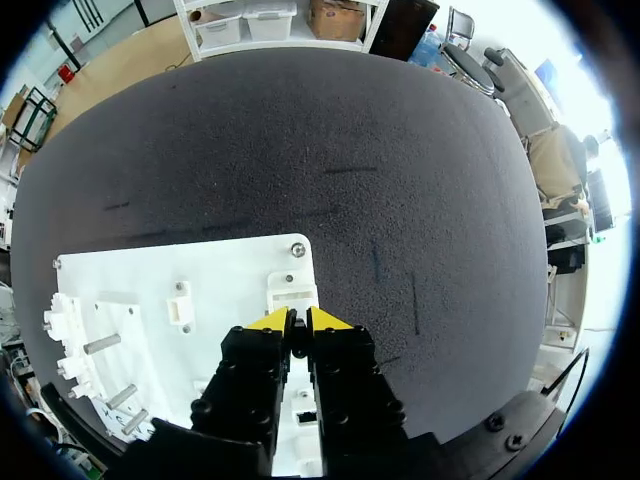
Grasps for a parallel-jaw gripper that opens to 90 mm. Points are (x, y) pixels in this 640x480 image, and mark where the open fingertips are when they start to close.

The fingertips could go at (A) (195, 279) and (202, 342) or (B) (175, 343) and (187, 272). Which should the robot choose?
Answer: B

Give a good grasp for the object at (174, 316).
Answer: [[163, 308], [199, 313]]

